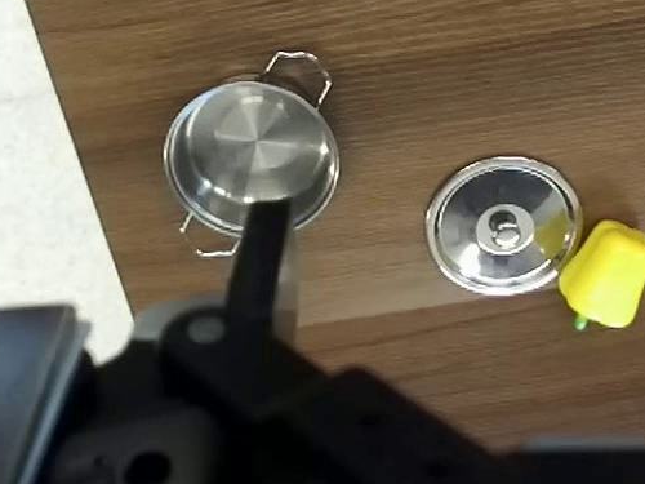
<question>From this photo, how wide is the metal lid at (502, 217) in mm?</question>
<answer>96</answer>
